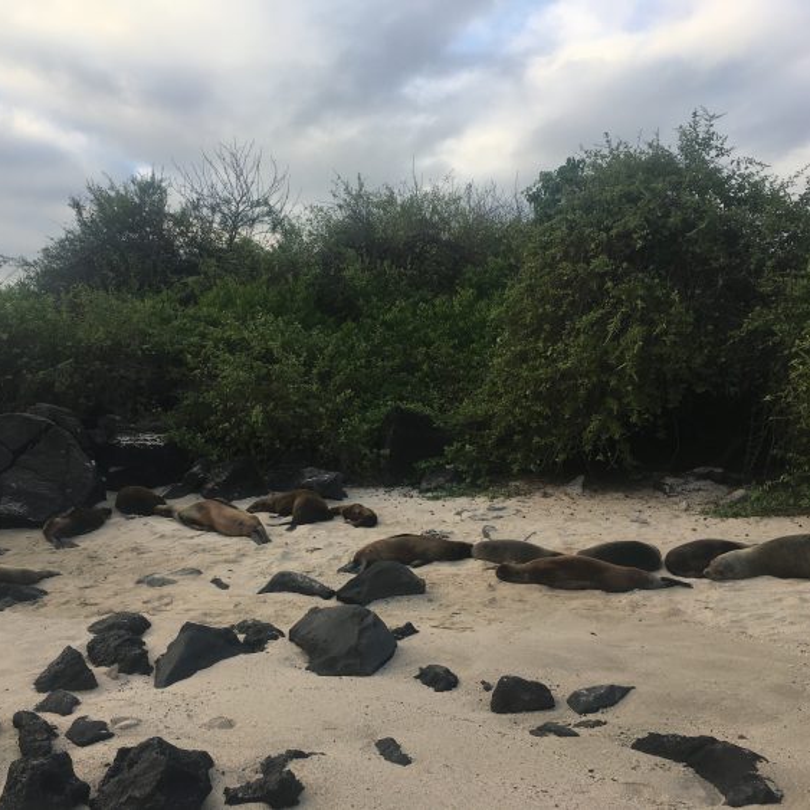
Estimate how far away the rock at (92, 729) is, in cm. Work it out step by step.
Edge pixels: (65, 738), (107, 723)
Actual size ≈ 20.0 cm
Size in the image = √((107 − 65)² + (738 − 723)²) = 45 px
Focal length ≈ 850 px
Depth = focal length × actual size / size in the image = 850 × 20.0 / 45 = 377.8 cm
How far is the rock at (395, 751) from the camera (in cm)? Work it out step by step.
Edge pixels: (379, 738), (407, 766)
Actual size ≈ 16.3 cm
Size in the image = √((407 − 379)² + (766 − 738)²) = 40 px
Depth = focal length × actual size / size in the image = 850 × 16.3 / 40 = 346.4 cm
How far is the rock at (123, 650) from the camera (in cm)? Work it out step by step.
Edge pixels: (86, 649), (152, 666)
Actual size ≈ 39.3 cm
Size in the image = √((152 − 86)² + (666 − 649)²) = 68 px
Depth = focal length × actual size / size in the image = 850 × 39.3 / 68 = 491.2 cm
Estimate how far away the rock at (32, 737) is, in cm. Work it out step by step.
Edge pixels: (30, 711), (30, 758)
Actual size ≈ 21.2 cm
Size in the image = 758 − 711 = 47 px
Depth = focal length × actual size / size in the image = 850 × 21.2 / 47 = 383.4 cm
